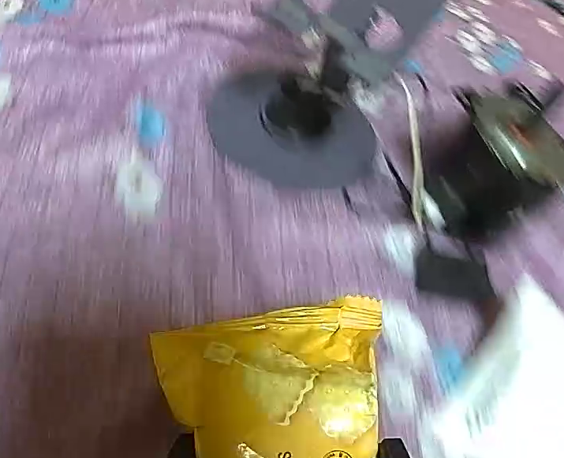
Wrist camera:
Estimate the camera's range to pixel x=444, y=277.
[1] 28 centimeters
[2] 20 centimeters
[3] 14 centimeters
[4] 39 centimeters
2
Determine the distance from pixel x=43, y=71 to pixel x=319, y=240.
[1] 33 centimeters
[2] 7 centimeters
[3] 15 centimeters
[4] 72 centimeters
3
Check: pixel x=311, y=102 nearer than 10 centimeters to camera?
[1] Yes
[2] No
2
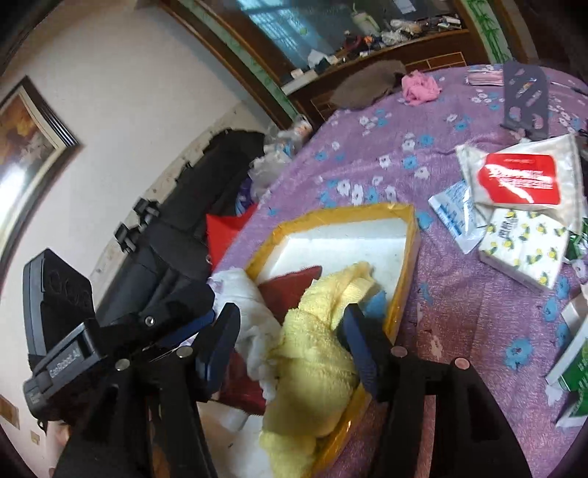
Estimate the camera's range to pixel x=184, y=356.
[1] 7 centimeters
[2] 13 centimeters
1
Determine the distance from pixel x=429, y=327 to pixel x=144, y=303.
[1] 178 centimeters
[2] 116 centimeters
[3] 49 centimeters
[4] 76 centimeters
2
Check: pixel x=144, y=265 nearer than 70 centimeters to camera?
[1] No
[2] Yes
1
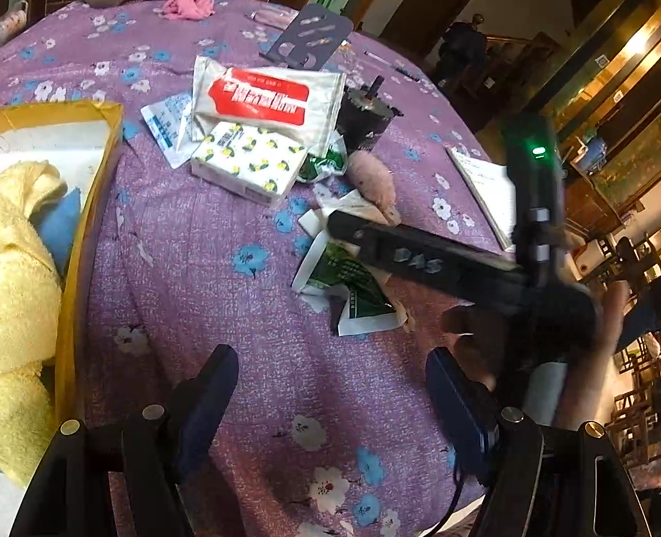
Estimate the camera's range to pixel x=488, y=438.
[1] 6 centimeters
[2] 53 centimeters
[3] 26 centimeters
[4] 13 centimeters
1
Determine the distance from pixel x=207, y=417 to pixel x=340, y=378.
[1] 6 centimeters
[2] 11 centimeters
[3] 21 centimeters
2
Check: pixel x=475, y=387 nearer than 5.4 centimeters to camera?
[1] Yes
[2] No
2
